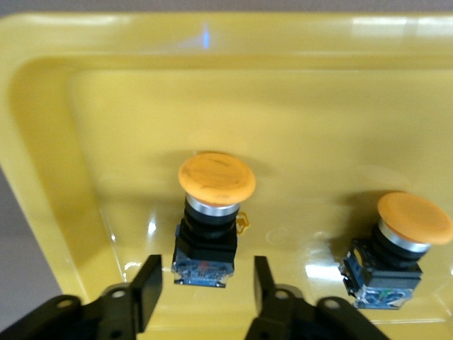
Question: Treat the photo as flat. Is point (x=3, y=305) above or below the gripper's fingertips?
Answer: below

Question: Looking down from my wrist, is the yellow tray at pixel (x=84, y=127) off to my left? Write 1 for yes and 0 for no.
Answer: 1

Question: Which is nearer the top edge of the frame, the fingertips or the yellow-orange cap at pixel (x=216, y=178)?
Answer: the yellow-orange cap at pixel (x=216, y=178)

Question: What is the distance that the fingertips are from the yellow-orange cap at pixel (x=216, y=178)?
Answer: 0.06 meters

